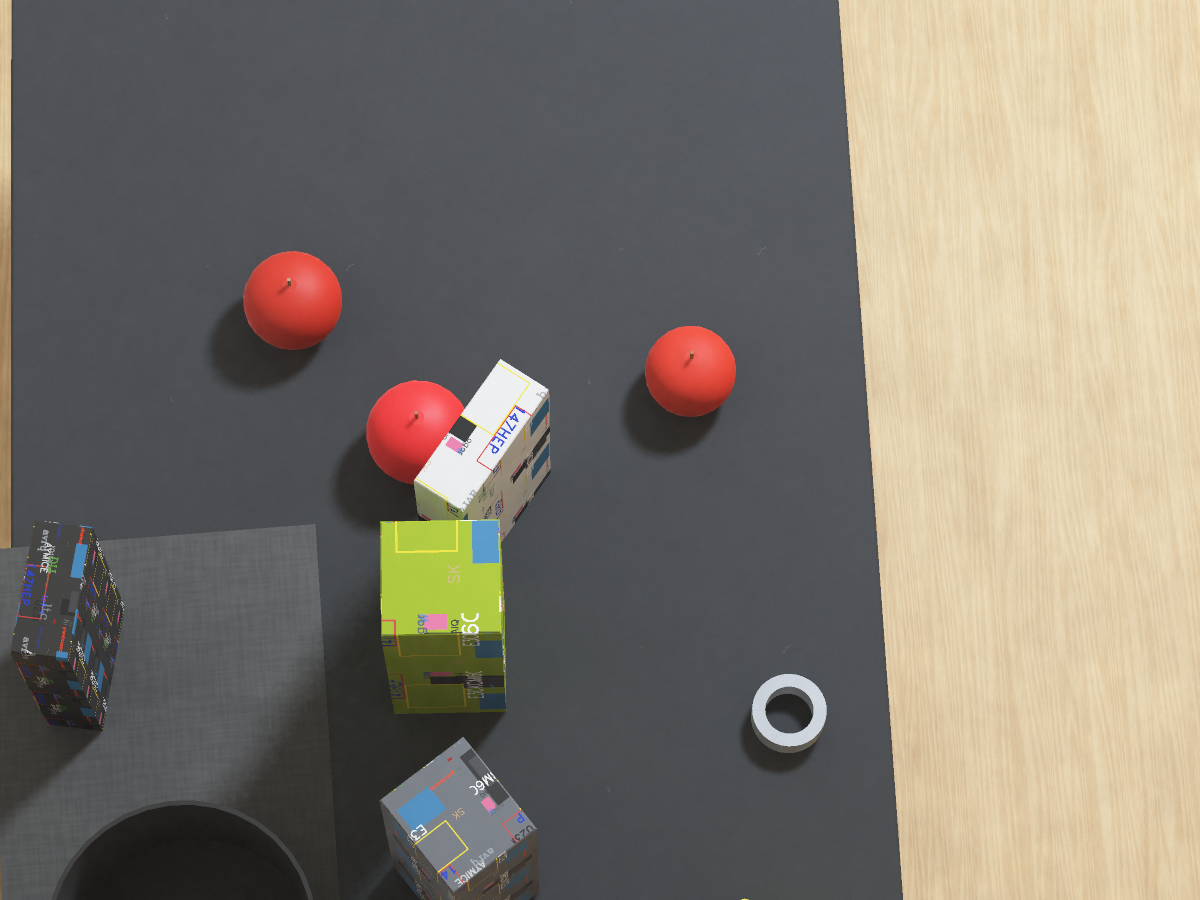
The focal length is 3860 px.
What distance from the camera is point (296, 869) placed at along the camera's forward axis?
95.62 inches

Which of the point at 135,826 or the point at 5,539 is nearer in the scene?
the point at 135,826

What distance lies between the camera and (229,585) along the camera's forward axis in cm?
258.5

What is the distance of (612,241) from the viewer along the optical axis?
2664 mm

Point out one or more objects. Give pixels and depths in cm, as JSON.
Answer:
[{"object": "box", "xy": [460, 832], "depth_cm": 233.9}]

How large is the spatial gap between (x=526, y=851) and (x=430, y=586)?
17.4 centimetres

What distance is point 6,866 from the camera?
2.524m

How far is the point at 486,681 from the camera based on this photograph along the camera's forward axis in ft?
8.145

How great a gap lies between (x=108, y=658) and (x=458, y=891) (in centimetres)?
33.8

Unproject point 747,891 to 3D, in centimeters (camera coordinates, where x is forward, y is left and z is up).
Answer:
(252.4, -9.6, -28.9)

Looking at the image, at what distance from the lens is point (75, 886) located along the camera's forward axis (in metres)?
2.460

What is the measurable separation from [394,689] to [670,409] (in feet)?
0.902

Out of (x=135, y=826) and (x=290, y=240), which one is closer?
(x=135, y=826)

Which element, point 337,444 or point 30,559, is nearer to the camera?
point 30,559

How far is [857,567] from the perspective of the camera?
2.593 meters

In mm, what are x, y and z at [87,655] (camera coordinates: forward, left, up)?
(2449, 325, -130)

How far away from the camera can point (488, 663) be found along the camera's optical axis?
2.440 m

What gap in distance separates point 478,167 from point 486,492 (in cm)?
31.9
